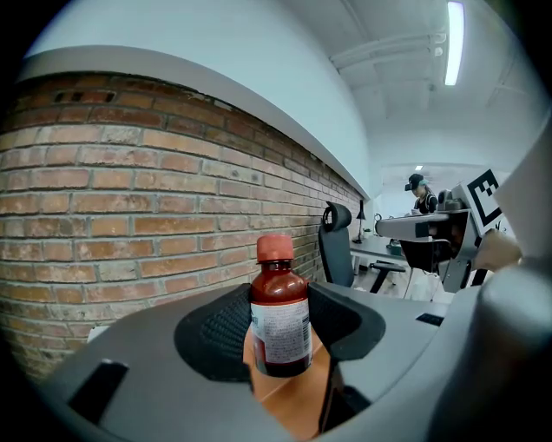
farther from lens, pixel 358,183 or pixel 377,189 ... Pixel 377,189.
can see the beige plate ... 0.
